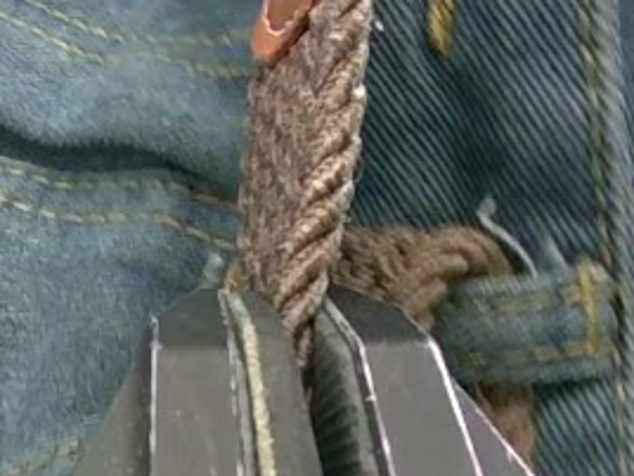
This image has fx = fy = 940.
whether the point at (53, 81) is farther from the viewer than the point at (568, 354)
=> Yes
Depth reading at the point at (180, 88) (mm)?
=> Roughly 155 millimetres
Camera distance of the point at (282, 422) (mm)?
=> Roughly 67 millimetres
